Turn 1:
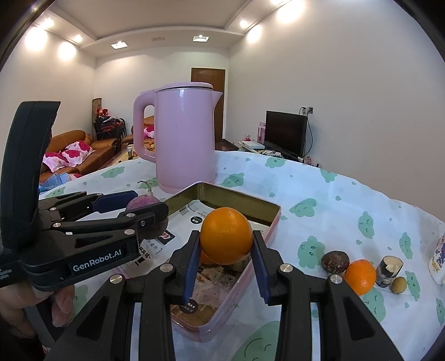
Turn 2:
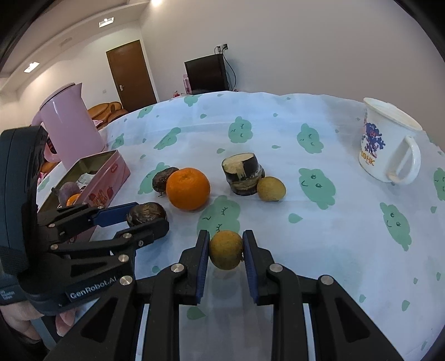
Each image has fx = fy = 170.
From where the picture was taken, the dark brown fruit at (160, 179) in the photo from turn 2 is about 8 inches away.
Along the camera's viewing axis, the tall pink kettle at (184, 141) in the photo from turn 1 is 12 inches out.
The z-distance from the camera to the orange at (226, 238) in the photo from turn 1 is 4 inches.
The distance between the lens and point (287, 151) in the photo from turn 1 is 72 inches.
